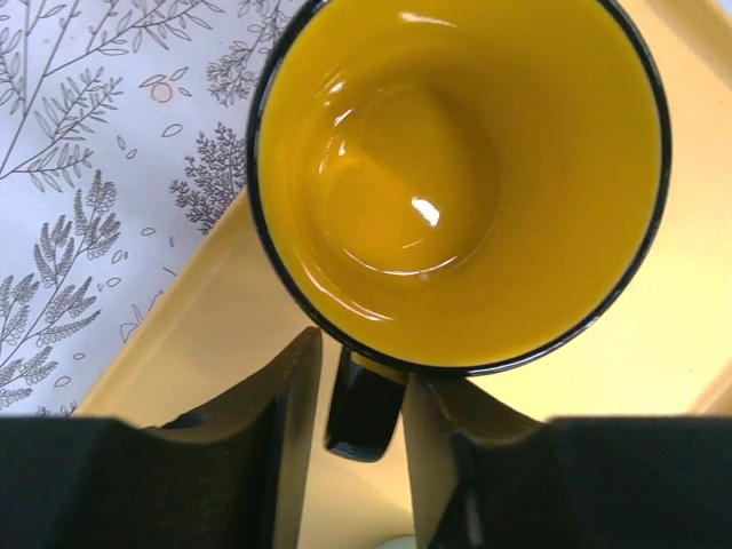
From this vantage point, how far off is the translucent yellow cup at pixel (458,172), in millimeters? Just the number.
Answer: 159
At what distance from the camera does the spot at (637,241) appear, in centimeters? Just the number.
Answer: 9.3
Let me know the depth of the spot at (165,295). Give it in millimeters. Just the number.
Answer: 163
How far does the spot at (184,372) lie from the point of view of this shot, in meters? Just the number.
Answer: 0.178
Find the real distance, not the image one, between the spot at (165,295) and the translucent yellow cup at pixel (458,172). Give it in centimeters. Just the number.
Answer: 11.6
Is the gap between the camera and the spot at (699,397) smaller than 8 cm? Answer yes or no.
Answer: no
